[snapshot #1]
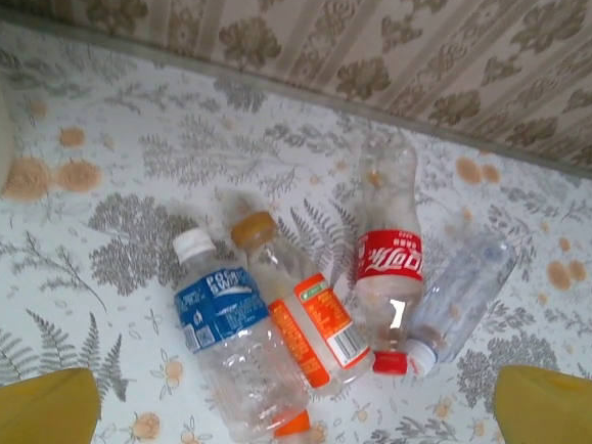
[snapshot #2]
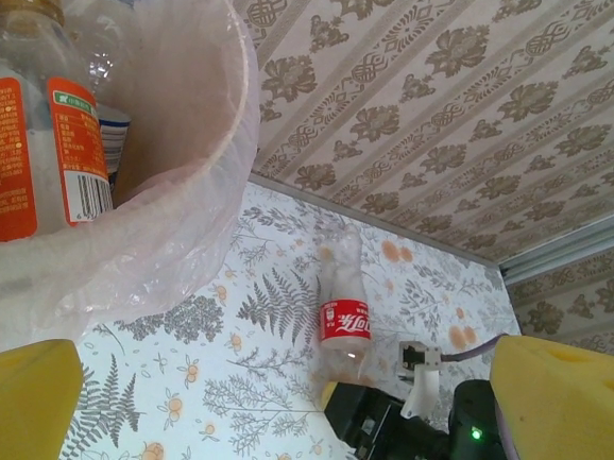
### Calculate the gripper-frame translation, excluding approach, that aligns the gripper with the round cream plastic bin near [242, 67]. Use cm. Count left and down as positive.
[+2.0, -4.3]

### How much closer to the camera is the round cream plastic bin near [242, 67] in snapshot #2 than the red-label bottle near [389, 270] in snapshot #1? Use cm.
14.3

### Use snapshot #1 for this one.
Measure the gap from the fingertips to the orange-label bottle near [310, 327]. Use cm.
21.9

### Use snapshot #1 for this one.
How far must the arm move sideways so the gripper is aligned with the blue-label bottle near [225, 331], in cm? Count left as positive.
+4.7

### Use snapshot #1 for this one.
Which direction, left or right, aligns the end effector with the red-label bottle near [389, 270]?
right

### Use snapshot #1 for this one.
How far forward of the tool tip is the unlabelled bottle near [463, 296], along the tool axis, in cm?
30.3

